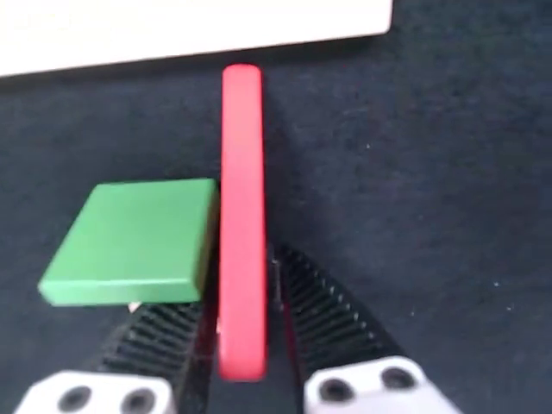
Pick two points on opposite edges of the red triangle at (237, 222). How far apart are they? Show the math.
True size: about 1.1 cm
Edges: (220, 222), (265, 222)
Apparent size = 265 - 220 = 45 px
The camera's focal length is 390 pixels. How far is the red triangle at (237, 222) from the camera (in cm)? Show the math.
Distance = focal length * true size / apparent size = 390 * 1.1 / 45 = 9.5 cm
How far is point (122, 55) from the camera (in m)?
0.090
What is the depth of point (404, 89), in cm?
9.5
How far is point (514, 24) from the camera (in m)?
0.088
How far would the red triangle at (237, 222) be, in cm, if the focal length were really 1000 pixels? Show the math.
Distance = focal length * true size / apparent size = 1000 * 1.1 / 45 = 24.4 cm
